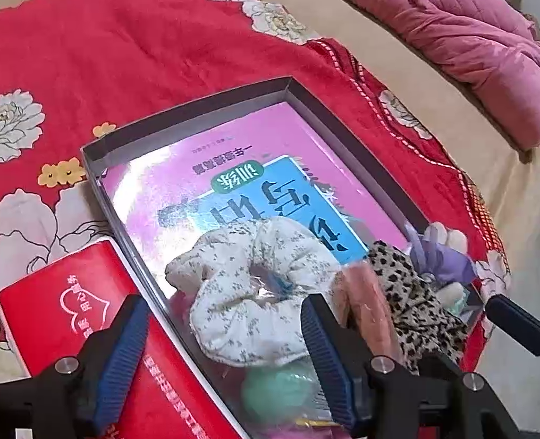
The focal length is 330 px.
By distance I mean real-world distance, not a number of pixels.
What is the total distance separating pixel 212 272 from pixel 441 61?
594 mm

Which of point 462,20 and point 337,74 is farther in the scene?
point 462,20

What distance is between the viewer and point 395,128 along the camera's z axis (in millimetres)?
368

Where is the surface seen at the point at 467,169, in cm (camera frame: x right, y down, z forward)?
(28.0, -6.8, 39.3)

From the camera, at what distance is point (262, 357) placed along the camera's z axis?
0.149m

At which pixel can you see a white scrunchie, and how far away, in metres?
(258, 286), 0.172 metres

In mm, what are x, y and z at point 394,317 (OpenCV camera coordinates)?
(84, 64, 199)

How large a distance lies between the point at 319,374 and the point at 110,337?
6.7 cm

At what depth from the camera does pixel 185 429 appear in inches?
4.47

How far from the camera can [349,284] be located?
0.172 m

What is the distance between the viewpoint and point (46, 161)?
23.6cm

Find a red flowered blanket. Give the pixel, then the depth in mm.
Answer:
[82,42], 314 mm

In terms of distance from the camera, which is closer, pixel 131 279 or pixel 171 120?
pixel 131 279

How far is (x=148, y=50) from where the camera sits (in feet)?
1.089

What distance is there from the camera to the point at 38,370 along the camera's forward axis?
0.102 m

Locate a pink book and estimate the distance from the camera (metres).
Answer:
(231, 159), 0.283 metres

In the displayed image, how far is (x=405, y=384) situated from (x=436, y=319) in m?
0.141

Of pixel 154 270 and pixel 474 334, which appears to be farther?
pixel 474 334

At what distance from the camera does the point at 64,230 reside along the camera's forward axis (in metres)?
0.212

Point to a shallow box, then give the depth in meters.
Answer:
(103, 159), 0.234 meters

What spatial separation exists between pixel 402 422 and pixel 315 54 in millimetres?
414
